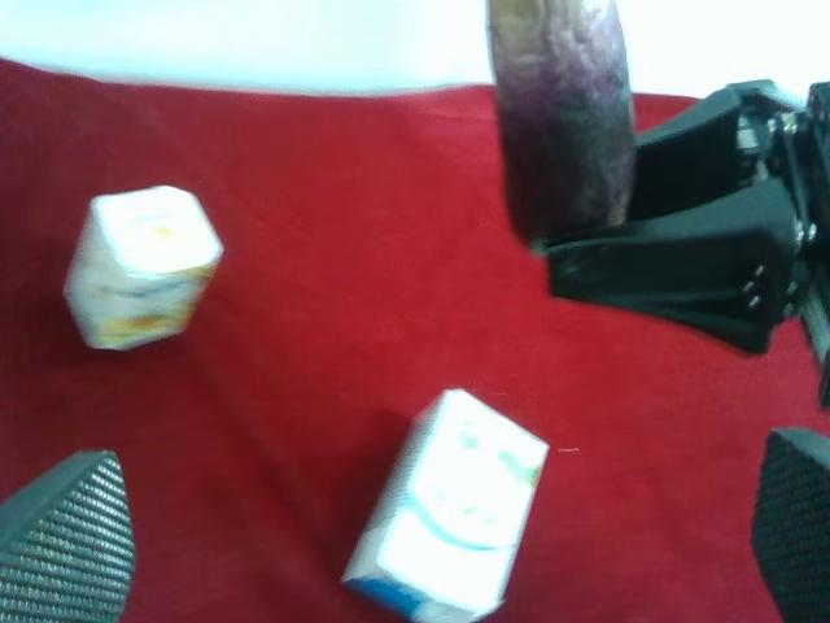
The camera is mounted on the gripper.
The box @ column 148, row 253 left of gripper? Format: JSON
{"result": true}
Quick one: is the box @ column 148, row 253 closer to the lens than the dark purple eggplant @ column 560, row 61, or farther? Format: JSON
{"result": "farther"}
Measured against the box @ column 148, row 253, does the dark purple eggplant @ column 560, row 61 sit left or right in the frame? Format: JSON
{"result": "right"}
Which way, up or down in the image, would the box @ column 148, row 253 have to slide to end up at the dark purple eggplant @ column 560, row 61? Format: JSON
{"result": "up"}
